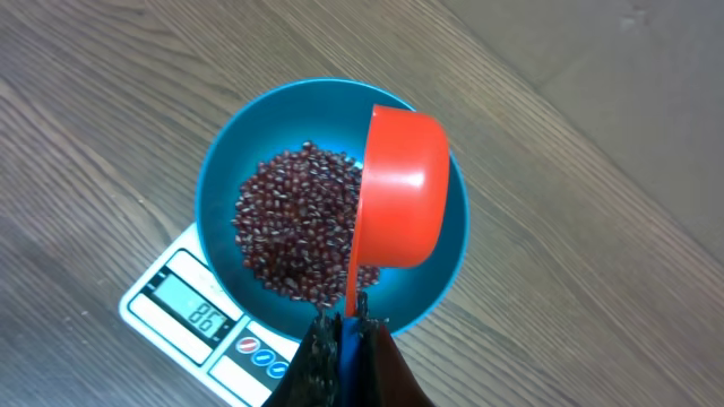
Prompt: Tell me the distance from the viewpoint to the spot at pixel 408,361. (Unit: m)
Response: That's 0.310 metres.

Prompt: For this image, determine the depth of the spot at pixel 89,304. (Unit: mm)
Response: It's about 262 millimetres away.

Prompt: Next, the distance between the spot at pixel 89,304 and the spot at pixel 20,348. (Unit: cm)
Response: Roughly 4.5 centimetres.

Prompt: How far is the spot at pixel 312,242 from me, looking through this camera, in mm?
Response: Approximately 263 millimetres.

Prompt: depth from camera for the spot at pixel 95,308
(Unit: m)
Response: That's 0.262 metres.

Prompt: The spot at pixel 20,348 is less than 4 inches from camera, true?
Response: nope

